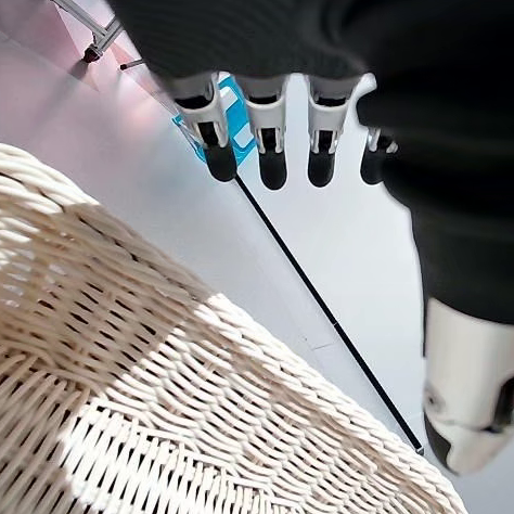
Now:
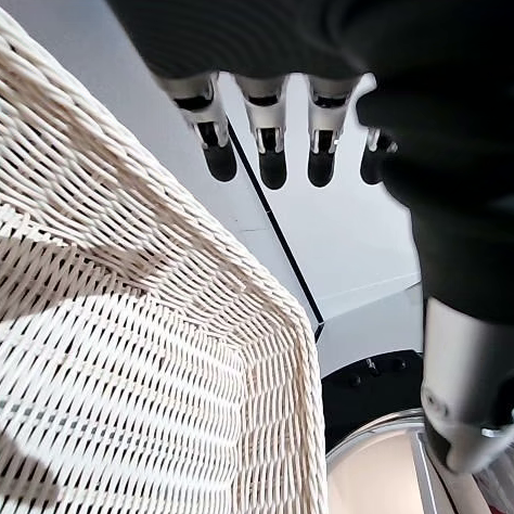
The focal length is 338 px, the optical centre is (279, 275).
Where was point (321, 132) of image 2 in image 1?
on the gripper
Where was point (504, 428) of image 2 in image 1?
on the gripper
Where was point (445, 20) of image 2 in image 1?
on the gripper
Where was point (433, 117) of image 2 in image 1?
on the gripper
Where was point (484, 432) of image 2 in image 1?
on the gripper
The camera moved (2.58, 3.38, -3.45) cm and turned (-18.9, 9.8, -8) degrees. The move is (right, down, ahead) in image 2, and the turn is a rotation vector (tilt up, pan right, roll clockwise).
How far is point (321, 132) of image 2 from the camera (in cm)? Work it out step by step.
Match in image 1: it moves with the camera, so can't triangulate
Depth by eye ≈ 15.3 cm
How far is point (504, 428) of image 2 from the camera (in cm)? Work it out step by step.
Match in image 1: it moves with the camera, so can't triangulate
Depth by eye ≈ 7.4 cm
